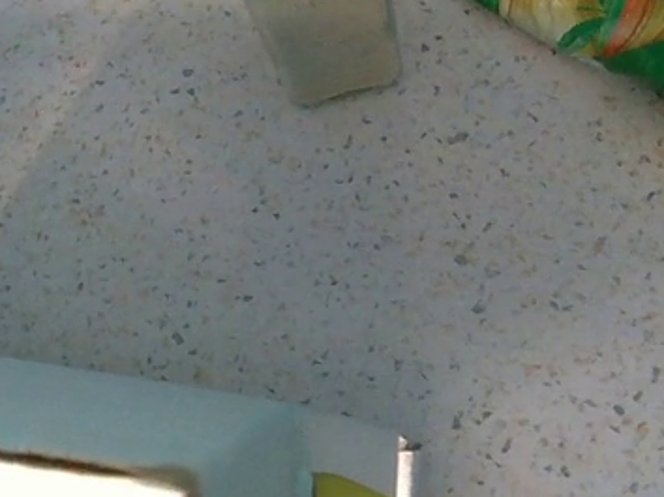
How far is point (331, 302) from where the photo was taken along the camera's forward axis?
250mm

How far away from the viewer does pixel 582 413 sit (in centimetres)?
22.7

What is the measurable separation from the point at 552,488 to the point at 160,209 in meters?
0.163

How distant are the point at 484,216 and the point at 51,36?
0.196 meters

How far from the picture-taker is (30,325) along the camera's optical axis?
0.266 m

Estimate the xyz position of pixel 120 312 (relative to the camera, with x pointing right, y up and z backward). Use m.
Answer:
(-0.076, -0.023, -0.262)

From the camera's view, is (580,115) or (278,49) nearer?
(278,49)

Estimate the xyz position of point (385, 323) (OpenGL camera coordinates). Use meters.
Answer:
(0.017, -0.025, -0.245)

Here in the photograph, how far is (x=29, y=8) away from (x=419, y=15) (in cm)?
16.9

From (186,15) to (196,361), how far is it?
0.462ft

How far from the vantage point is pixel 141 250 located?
268 mm

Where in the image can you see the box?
(21, 415)

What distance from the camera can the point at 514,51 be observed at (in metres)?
0.266

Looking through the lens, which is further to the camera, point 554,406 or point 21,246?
point 21,246

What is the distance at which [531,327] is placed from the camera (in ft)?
0.778

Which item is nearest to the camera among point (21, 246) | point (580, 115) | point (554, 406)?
point (554, 406)

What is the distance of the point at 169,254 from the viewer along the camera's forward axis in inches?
10.45

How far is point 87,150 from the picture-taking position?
0.933 feet
